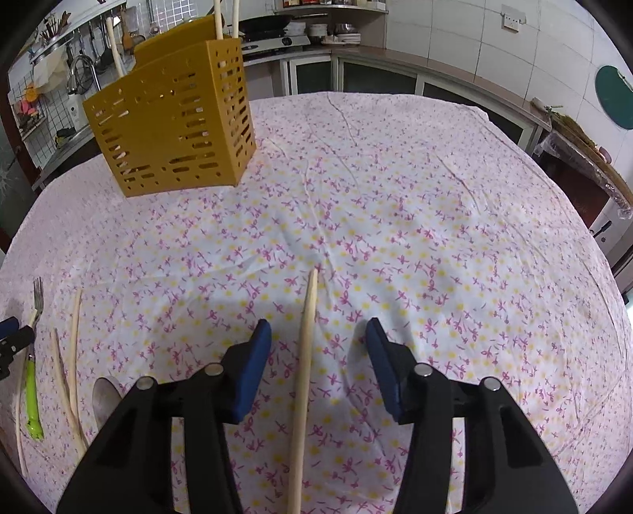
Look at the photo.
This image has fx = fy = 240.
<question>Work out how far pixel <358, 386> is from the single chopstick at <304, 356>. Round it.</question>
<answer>3 centimetres</answer>
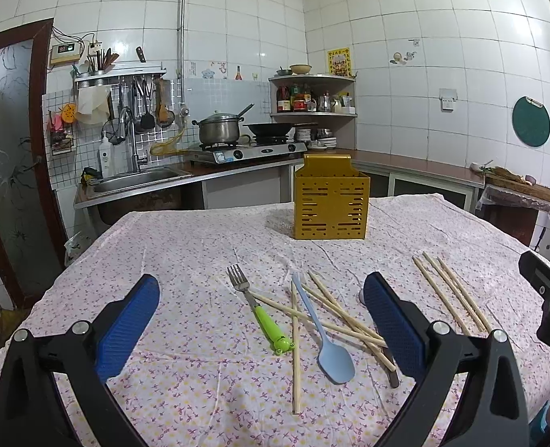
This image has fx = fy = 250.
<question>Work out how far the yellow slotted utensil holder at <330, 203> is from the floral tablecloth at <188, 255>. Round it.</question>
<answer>29 centimetres</answer>
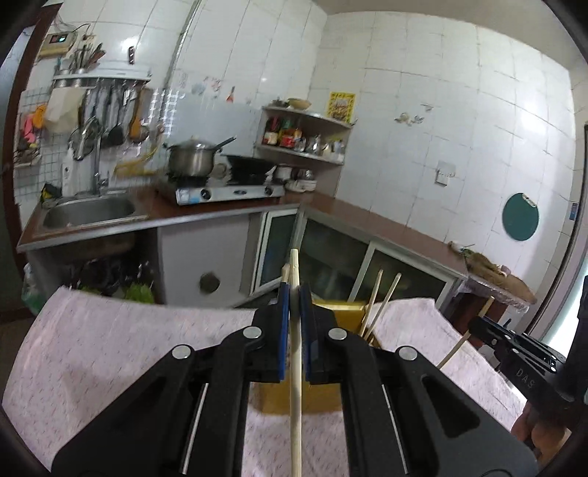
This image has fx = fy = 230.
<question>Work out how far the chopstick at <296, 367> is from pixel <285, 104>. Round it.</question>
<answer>184 centimetres</answer>
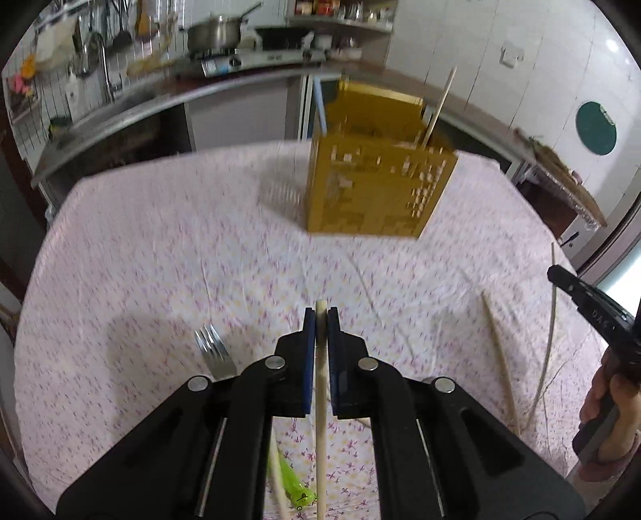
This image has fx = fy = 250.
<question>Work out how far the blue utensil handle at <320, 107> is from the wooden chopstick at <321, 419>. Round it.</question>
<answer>26 centimetres</answer>
